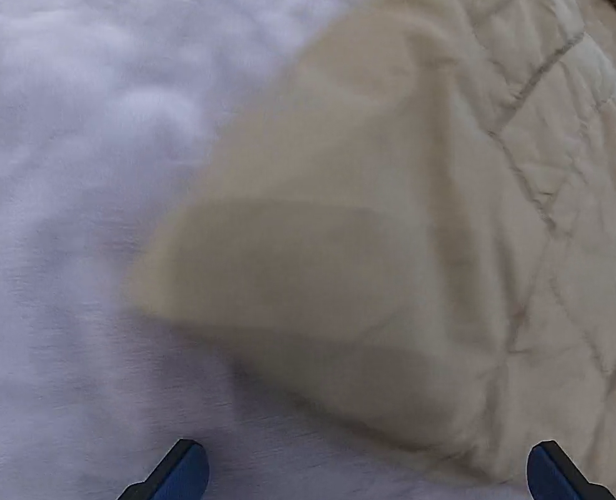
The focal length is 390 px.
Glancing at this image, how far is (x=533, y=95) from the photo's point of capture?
136mm

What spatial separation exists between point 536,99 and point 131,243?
16.3 cm

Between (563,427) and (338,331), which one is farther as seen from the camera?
(563,427)

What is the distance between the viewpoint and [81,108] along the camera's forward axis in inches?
4.28

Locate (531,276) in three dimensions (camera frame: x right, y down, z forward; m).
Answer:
(0.087, 0.007, 0.133)

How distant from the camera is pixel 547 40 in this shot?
13.7 centimetres

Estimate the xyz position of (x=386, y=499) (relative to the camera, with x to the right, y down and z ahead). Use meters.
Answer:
(0.030, 0.100, 0.130)

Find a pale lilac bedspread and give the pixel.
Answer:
(20,155)

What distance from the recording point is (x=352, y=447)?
0.124m

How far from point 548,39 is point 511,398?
6.59 inches

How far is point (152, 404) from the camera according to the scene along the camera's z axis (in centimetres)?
10.3

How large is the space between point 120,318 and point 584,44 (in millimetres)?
263

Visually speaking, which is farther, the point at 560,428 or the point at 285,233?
the point at 560,428

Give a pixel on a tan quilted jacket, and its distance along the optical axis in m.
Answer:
[488, 205], 0.125 m

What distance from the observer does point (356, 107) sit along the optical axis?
0.372 feet

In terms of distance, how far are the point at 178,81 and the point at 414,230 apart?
94mm

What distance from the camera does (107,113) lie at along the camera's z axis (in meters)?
0.111

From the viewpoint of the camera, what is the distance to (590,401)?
151 millimetres
